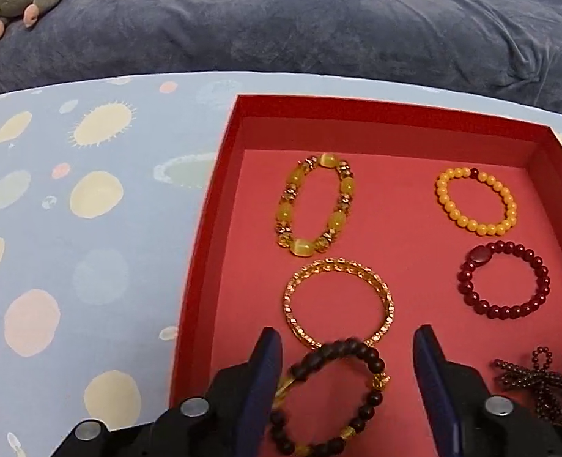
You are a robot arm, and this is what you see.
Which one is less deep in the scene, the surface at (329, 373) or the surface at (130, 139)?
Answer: For the surface at (329, 373) versus the surface at (130, 139), closer to the camera is the surface at (329, 373).
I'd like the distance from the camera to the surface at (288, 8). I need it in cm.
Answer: The estimated depth of the surface at (288, 8) from the camera is 66.2 centimeters.
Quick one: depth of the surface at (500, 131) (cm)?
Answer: The surface at (500, 131) is at a depth of 24.3 centimeters.
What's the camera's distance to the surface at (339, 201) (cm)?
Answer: The camera sees the surface at (339, 201) at a depth of 24.2 centimeters.
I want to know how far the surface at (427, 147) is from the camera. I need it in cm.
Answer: Seen from the camera, the surface at (427, 147) lies at a depth of 26.3 centimeters.
